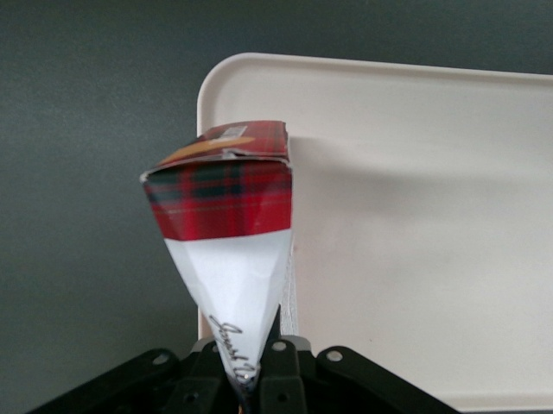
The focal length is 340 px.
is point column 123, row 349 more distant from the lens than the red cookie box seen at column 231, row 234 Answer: yes
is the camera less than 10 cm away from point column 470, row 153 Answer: no
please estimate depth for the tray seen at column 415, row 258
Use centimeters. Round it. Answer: approximately 25 cm
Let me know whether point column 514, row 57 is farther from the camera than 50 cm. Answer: no
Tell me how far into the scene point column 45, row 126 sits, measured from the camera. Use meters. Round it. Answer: approximately 0.21 m
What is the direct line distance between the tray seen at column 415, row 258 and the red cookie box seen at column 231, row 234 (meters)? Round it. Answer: approximately 0.20 m
